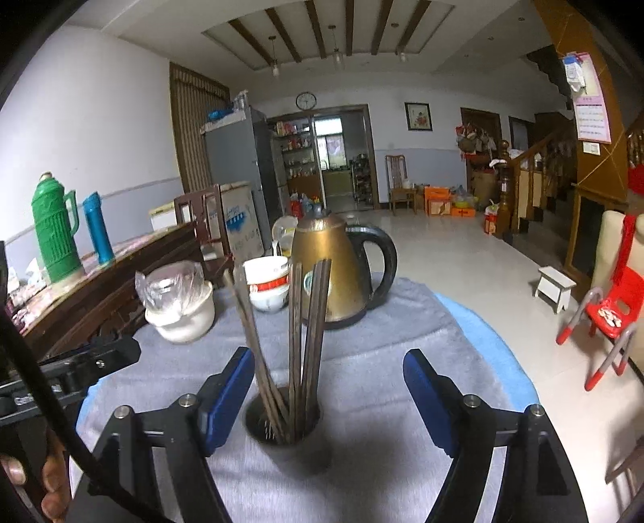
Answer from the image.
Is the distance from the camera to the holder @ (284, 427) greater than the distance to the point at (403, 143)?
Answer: Nope.
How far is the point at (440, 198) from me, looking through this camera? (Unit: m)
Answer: 3.565 m.
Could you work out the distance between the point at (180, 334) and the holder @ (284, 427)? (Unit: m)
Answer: 0.357 m.
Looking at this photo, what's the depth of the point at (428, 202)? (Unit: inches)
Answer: 142.7 in.
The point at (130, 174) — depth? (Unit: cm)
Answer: 135.8 cm.
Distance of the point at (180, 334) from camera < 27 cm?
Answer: Nope.
